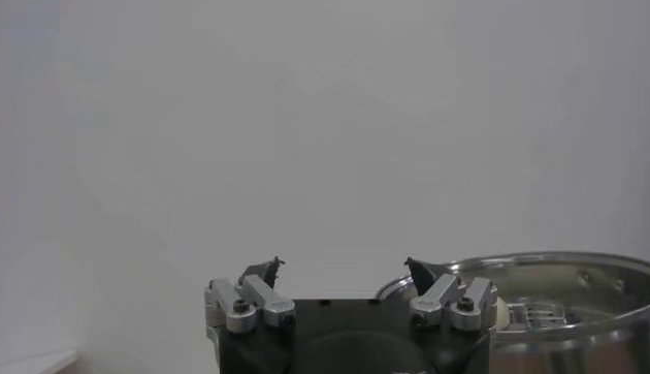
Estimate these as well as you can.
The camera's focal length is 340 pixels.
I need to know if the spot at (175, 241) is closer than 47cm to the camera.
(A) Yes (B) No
B
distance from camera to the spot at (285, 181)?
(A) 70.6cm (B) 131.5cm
A
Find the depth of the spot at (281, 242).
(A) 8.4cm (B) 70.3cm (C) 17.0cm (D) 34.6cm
B
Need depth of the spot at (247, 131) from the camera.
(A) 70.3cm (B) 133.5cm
A
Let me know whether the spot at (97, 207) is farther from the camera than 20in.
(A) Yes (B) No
A
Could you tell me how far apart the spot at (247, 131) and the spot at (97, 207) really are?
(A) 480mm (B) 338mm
B
